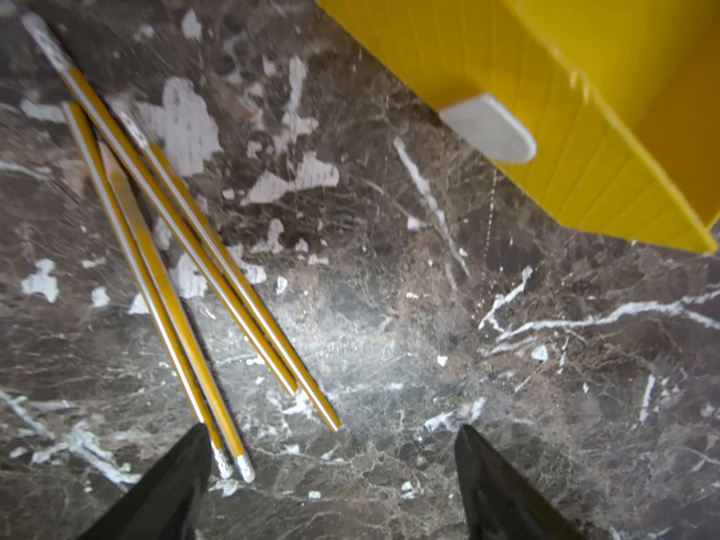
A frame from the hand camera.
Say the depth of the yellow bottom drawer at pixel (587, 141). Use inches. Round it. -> Around 5 in.
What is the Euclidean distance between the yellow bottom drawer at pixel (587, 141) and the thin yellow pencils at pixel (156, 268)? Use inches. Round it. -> Close to 7 in.
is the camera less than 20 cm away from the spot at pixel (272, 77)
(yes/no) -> Yes
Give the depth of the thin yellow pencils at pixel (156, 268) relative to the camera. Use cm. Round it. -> Somewhere near 13 cm.
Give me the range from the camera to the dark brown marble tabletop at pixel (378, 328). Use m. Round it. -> I'd estimate 0.18 m.
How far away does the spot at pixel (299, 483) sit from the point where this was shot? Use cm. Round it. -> 19 cm or so.
